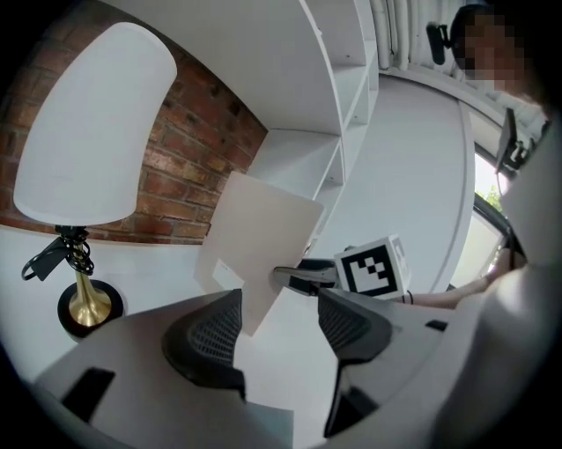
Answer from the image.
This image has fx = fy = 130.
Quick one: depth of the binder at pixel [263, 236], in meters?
0.249 m.
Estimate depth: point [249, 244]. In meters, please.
0.262 m.
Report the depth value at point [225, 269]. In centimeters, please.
28.5 cm.
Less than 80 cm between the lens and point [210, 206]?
Yes.
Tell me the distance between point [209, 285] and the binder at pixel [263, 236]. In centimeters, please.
21.3 cm.
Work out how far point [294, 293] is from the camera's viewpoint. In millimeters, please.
510 mm.
